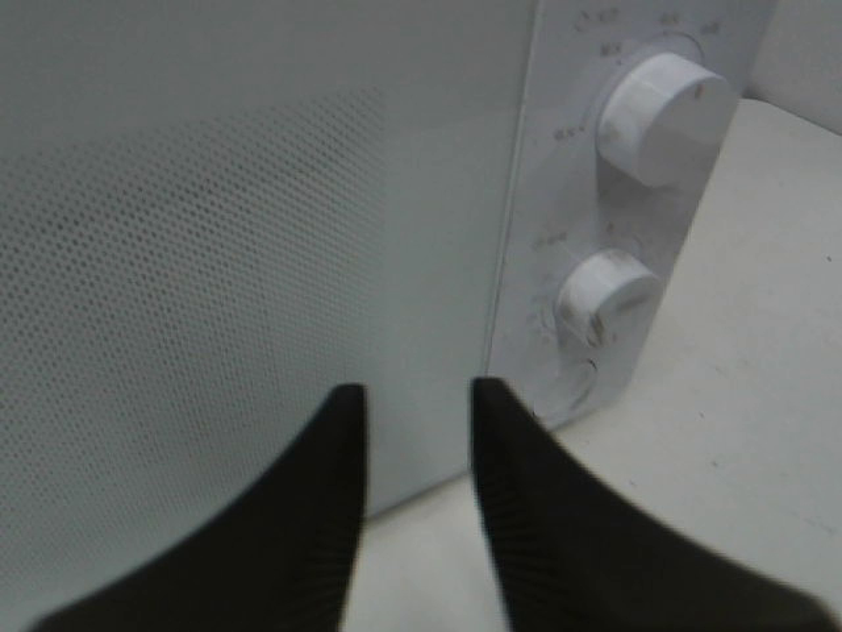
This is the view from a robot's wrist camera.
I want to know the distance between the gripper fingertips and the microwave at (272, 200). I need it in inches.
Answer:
3.0in.
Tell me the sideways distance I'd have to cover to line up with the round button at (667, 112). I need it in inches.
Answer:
Right 2.9in.
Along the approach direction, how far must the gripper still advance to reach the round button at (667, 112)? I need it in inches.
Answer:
3.8in.
